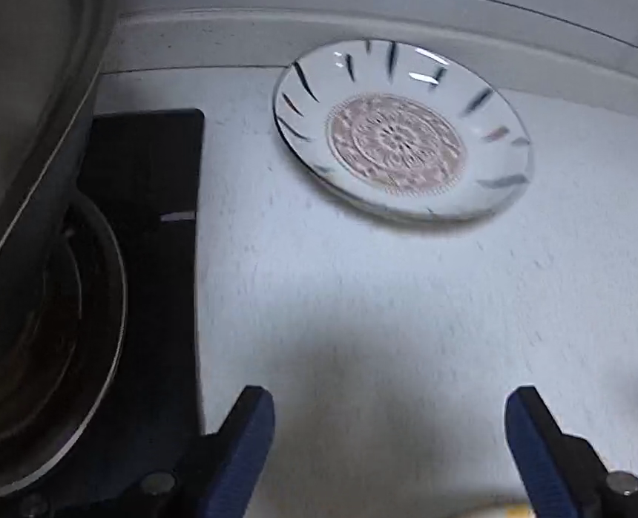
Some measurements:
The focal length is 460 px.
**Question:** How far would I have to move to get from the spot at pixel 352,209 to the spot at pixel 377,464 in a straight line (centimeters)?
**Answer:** about 16.0 cm

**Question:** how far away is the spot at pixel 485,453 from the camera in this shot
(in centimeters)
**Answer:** about 22.1 cm

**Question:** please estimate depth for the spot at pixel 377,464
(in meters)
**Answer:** about 0.214 m

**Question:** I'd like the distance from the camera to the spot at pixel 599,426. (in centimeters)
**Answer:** about 23.2 cm

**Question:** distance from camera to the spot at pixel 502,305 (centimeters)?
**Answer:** about 27.4 cm

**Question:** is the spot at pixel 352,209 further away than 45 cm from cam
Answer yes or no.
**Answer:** no

